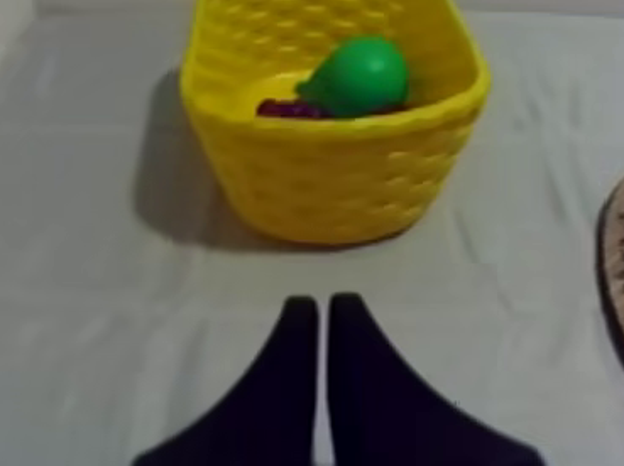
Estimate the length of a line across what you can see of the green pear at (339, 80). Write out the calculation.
True span ≈ 9.5 cm
Edges: (296, 89), (407, 67)
Span in pixels = sqrt((407 - 296)^2 + (89 - 67)^2) = 113 px
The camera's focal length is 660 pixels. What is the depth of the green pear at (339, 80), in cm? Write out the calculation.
Depth = focal length * true span / span in pixels = 660 * 9.5 / 113 = 55.5 cm
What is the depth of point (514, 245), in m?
0.438
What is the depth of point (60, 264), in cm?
43.6
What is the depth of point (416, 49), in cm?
53.0
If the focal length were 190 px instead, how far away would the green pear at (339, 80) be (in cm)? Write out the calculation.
Depth = focal length * true span / span in pixels = 190 * 9.5 / 113 = 16.0 cm
